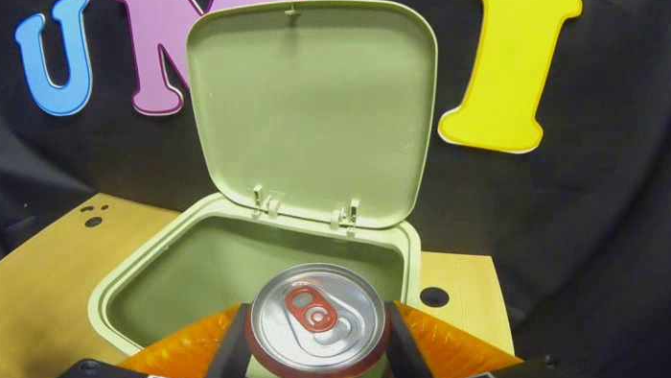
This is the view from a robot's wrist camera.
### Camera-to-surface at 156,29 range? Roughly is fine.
Approximately 35 cm.

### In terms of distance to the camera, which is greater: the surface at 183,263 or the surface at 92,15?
The surface at 92,15.

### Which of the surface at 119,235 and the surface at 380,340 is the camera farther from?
The surface at 119,235.

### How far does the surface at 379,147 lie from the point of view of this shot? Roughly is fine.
Approximately 22 cm.

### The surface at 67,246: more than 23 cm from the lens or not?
Yep.

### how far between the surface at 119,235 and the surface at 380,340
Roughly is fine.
Approximately 74 cm.

